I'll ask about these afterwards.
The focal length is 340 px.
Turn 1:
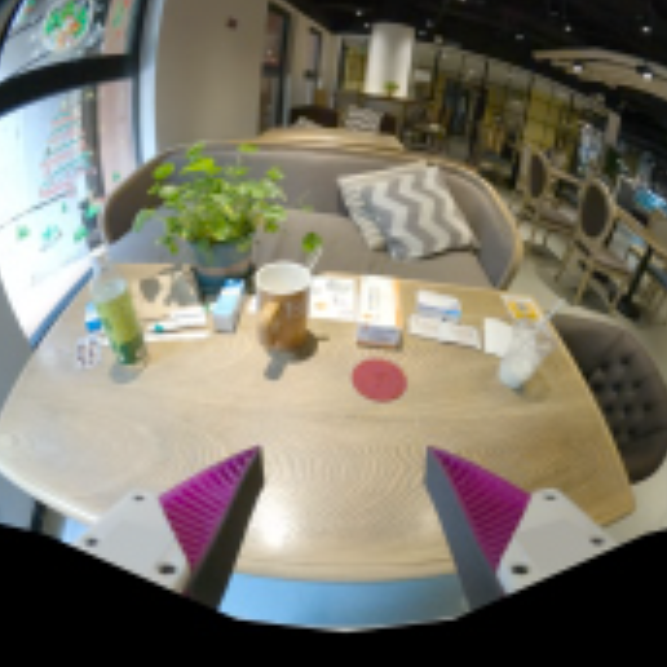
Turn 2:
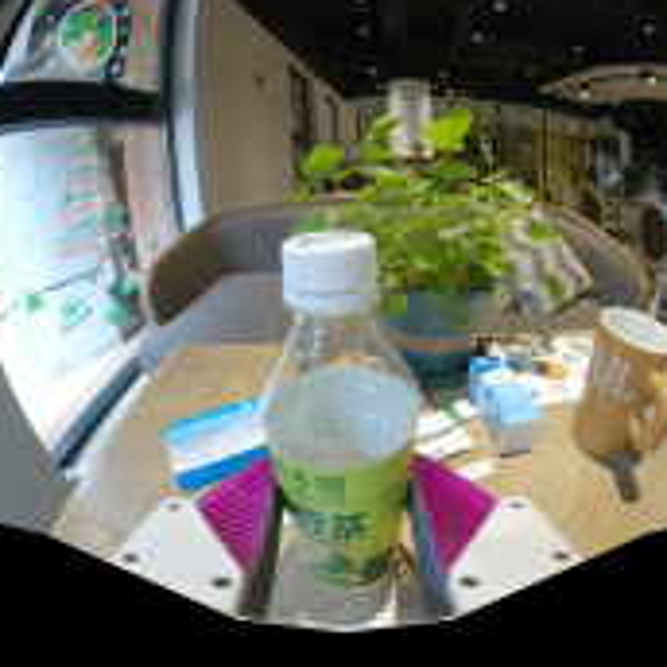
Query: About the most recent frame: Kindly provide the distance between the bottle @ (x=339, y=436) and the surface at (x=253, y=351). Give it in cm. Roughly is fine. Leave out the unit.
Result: 41
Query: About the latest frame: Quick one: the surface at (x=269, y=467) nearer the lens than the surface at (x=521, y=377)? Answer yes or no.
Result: yes
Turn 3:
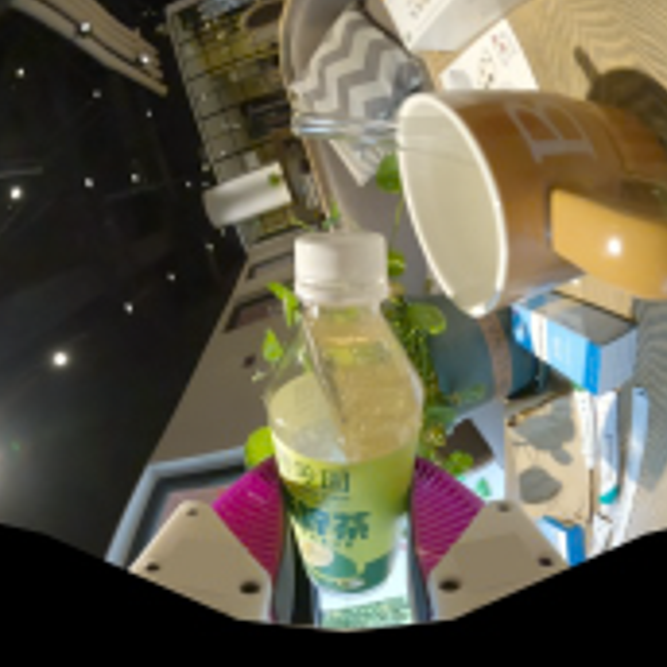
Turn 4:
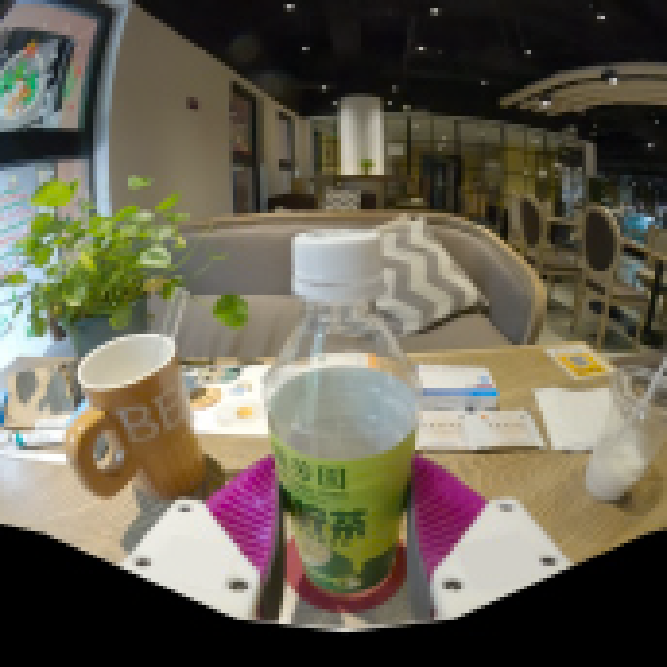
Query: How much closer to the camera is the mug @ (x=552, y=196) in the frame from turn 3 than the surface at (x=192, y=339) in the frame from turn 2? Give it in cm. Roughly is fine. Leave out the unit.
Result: 85
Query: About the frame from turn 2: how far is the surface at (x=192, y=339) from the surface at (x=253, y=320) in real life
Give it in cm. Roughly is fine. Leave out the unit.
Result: 20
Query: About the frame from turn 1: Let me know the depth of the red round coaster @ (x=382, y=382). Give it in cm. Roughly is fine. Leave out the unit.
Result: 54
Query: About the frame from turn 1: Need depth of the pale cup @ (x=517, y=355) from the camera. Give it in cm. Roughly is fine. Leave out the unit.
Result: 52
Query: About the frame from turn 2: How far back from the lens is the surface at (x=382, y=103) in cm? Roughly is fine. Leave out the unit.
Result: 493
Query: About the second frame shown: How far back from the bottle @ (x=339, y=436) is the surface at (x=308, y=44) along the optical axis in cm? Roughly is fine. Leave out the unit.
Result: 287
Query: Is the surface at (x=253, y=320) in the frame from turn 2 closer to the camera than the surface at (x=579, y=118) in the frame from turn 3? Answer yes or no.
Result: no
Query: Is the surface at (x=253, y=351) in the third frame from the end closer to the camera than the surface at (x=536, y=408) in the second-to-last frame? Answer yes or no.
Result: no
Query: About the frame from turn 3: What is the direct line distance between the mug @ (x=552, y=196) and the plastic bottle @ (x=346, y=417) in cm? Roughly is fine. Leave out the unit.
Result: 9
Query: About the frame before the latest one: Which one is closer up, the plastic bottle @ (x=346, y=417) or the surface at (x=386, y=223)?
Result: plastic bottle @ (x=346, y=417)
